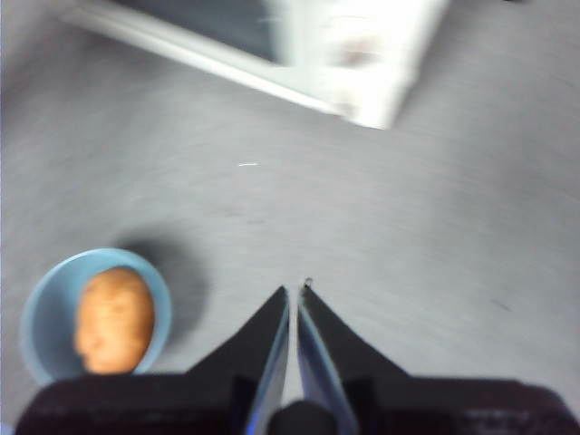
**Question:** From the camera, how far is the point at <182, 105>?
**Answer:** 45cm

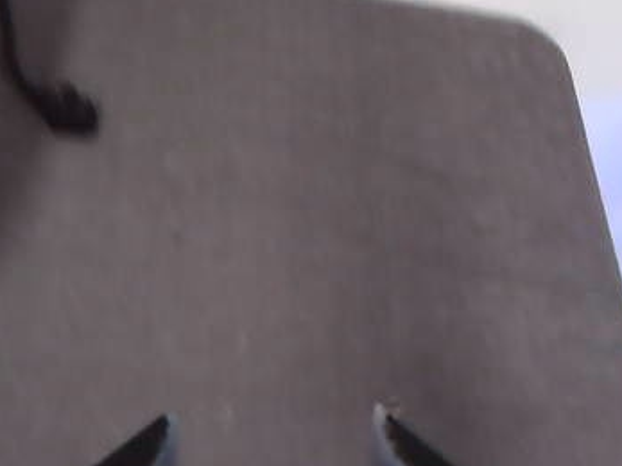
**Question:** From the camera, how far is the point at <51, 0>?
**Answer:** 68cm

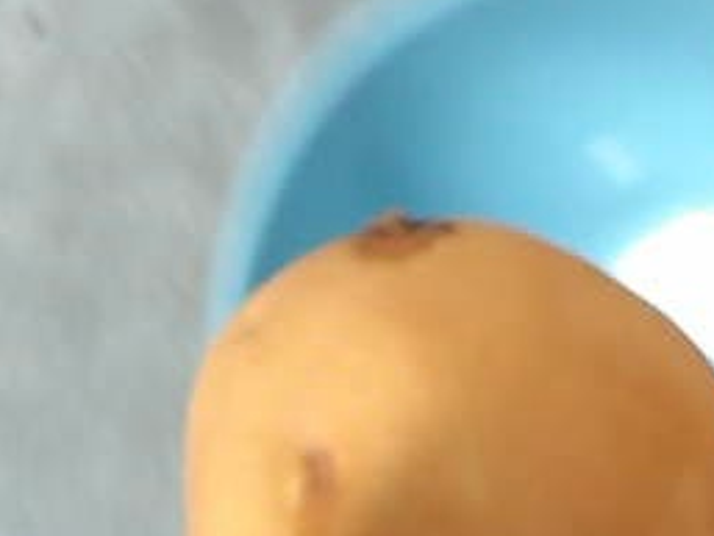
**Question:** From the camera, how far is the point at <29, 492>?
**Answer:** 30cm

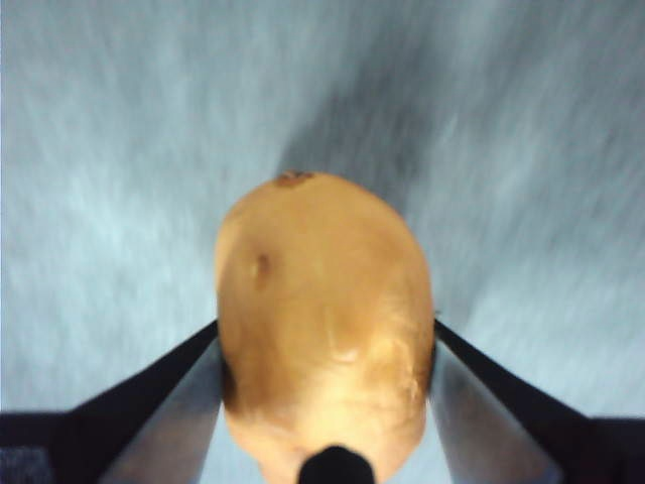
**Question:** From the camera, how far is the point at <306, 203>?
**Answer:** 10cm

